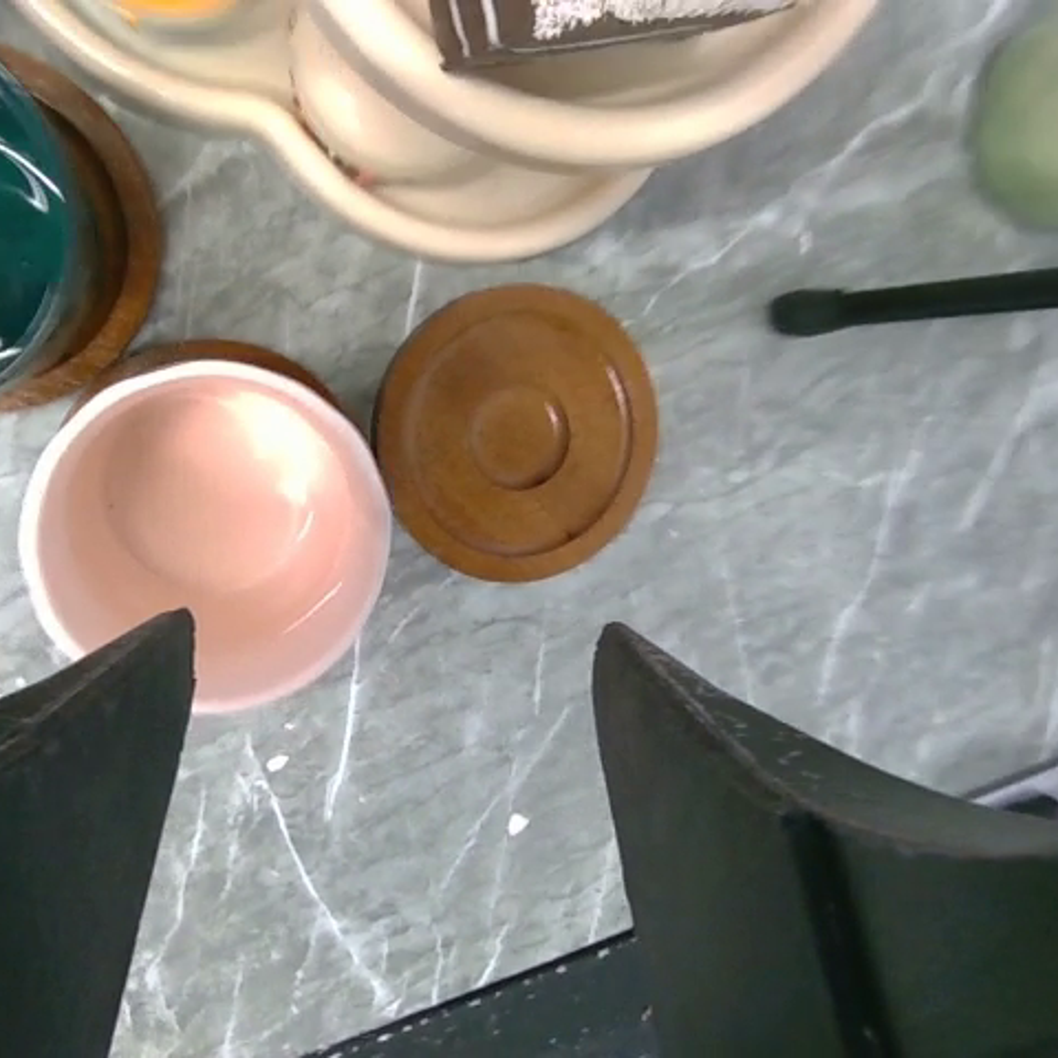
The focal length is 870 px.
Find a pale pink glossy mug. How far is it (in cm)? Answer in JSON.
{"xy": [206, 486], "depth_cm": 28.9}
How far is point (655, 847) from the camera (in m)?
0.109
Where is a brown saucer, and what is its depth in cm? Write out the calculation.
Position in the image: (514, 428)
Edges: (473, 297), (564, 568)
Size in pixels = √((564 - 473)² + (568 - 297)²) = 286 px
Actual size ≈ 10.6 cm
Depth = focal length · actual size / size in pixels = 870 · 10.6 / 286 = 32.2 cm
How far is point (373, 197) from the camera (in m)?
0.283
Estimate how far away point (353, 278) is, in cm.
30.0
